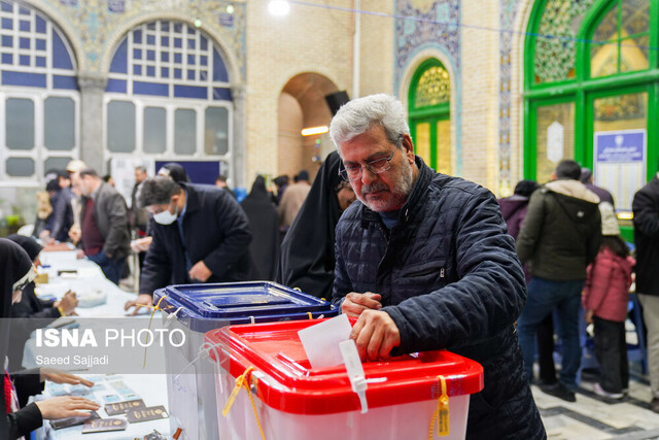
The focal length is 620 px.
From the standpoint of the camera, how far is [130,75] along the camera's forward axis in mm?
12086

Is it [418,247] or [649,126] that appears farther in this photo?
[649,126]

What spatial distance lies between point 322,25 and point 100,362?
12.4 meters

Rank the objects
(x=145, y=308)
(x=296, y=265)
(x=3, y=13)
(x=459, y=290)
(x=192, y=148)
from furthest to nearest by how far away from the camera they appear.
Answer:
(x=192, y=148)
(x=3, y=13)
(x=145, y=308)
(x=296, y=265)
(x=459, y=290)

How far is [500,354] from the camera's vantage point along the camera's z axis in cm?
157

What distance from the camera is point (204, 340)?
146 centimetres

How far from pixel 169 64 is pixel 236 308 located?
1168cm

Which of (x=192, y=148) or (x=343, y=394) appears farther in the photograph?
(x=192, y=148)

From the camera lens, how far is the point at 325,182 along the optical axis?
9.19 ft

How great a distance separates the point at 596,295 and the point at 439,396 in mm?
4357

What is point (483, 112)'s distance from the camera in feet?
33.2

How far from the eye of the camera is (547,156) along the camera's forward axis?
938cm

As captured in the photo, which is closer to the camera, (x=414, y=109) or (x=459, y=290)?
(x=459, y=290)

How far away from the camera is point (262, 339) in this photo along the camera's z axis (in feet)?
4.51

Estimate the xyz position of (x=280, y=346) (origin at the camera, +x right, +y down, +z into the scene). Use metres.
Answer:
(-0.10, 0.27, 1.30)

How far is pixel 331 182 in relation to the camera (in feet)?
9.23

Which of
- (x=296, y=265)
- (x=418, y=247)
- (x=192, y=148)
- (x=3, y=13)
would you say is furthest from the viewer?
(x=192, y=148)

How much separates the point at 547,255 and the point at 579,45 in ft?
16.7

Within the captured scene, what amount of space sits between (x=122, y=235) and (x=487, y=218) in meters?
5.88

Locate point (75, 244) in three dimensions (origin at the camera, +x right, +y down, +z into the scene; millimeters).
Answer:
(-3132, 305, 7656)

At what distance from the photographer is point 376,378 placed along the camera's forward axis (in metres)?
1.09

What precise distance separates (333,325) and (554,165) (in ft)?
29.0

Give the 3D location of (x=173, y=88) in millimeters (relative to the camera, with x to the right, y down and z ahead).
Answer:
(-3151, -2662, 12531)
